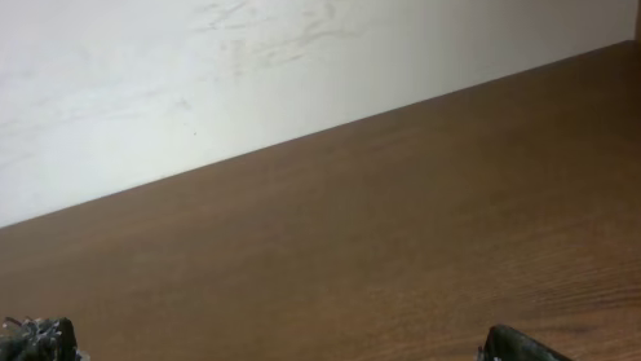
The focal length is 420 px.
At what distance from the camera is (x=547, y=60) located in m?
0.651

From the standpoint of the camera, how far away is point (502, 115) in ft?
1.778

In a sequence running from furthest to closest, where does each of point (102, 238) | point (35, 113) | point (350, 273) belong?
point (35, 113) → point (102, 238) → point (350, 273)

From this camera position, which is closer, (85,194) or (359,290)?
(359,290)

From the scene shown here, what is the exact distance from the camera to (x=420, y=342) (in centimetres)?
28.6

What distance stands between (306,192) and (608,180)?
11.29 inches

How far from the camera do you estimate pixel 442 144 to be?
1.687ft

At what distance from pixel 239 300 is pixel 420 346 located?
6.12 inches

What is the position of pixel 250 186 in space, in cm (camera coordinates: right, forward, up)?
(-9.1, 53.4, -0.9)

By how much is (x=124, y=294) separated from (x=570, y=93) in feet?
1.876

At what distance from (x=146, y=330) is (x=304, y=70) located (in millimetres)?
393

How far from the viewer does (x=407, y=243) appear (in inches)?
14.77

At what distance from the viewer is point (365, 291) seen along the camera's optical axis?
337mm

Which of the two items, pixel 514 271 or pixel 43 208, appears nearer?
pixel 514 271

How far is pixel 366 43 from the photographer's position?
588mm

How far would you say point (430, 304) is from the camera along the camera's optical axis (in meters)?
0.312

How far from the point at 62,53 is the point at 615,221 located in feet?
2.043

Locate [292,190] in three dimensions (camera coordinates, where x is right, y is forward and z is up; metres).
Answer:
(-0.034, 0.499, -0.013)

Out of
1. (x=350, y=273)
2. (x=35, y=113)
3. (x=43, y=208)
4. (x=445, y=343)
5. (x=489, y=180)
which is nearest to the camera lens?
(x=445, y=343)

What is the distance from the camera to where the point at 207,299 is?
1.206ft

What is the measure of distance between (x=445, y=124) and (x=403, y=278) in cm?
27.8

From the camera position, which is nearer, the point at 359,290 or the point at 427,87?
the point at 359,290

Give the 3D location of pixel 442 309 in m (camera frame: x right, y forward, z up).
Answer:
(0.087, 0.306, -0.093)
